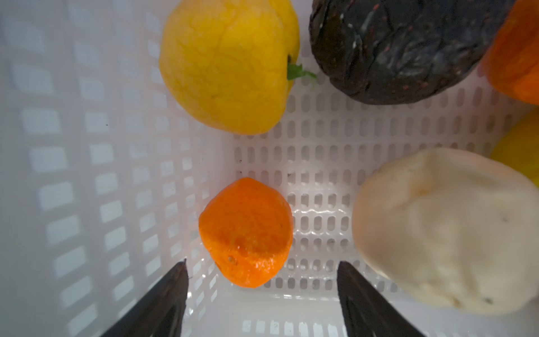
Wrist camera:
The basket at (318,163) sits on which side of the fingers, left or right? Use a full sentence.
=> Measured against the claw, the basket lies right.
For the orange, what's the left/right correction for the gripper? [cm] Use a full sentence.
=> Measured sideways from the fingers, the position of the orange is 0.9 centimeters left.
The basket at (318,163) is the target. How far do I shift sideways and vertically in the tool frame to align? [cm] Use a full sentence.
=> The in-plane displacement from the gripper axis to the basket at (318,163) amounts to 3.9 centimeters right and 3.0 centimeters up.
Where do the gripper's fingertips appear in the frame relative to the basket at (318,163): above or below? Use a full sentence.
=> The gripper's fingertips appear below the basket at (318,163) in the frame.
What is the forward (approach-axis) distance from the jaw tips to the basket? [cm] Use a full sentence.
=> Measured along the approach axis, the fingertips are short of the basket by 5.8 centimeters.
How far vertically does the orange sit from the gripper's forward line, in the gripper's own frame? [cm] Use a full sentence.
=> In gripper coordinates, the vertical delta from the gripper's pointing axis to the orange is 1.6 centimeters up.
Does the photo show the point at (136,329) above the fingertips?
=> No.
